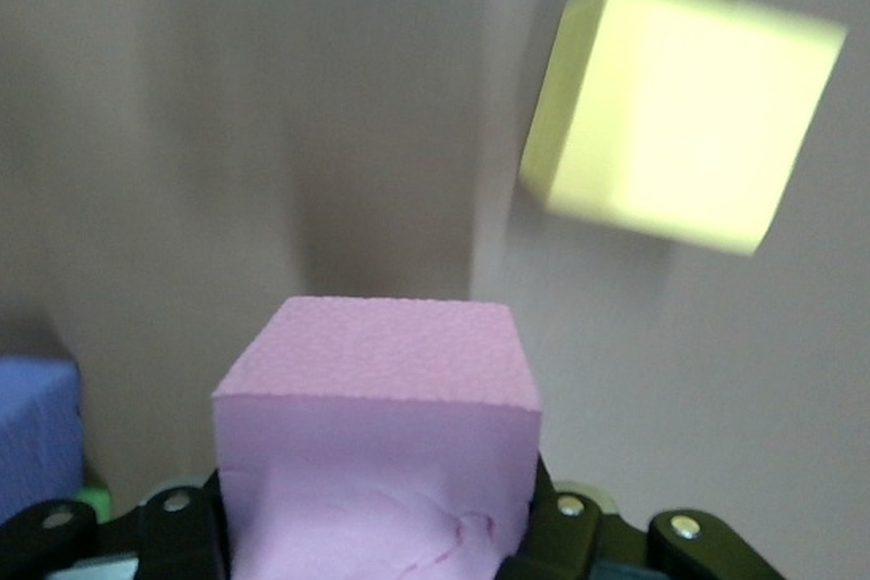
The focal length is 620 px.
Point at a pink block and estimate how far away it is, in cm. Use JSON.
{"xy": [378, 418], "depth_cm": 11.0}
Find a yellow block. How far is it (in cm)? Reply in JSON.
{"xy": [681, 91], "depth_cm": 15.9}
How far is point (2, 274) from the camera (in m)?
0.23
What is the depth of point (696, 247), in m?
0.23
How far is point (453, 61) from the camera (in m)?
0.21
